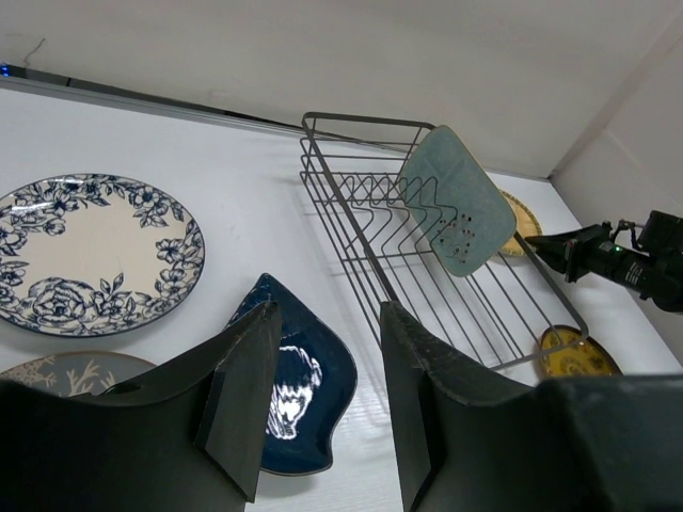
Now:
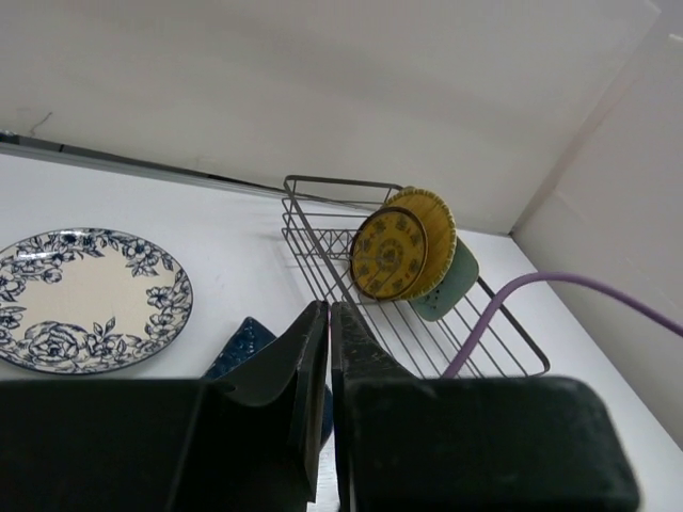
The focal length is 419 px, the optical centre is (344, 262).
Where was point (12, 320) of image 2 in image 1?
[14, 276]
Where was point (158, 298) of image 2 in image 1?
[168, 251]
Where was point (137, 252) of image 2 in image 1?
[144, 200]
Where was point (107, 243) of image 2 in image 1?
[112, 190]
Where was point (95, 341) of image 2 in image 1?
[103, 300]
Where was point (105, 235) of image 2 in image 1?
[109, 181]
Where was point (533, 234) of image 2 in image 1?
[574, 178]
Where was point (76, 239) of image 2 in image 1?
[78, 186]
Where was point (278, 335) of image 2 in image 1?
[294, 292]
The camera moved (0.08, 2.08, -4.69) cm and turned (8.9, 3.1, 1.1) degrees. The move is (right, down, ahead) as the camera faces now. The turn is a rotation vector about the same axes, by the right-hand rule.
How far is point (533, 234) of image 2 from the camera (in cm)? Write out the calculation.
In image 1: (574, 178)
Lens distortion: small
With the camera's turn undone = (574, 178) rotated by (-8.9, -3.1, -1.1) degrees = (540, 242)
Disparity in y = 242 - 234 = 8 px, too small to triangulate
Depth ≈ 106.0 cm
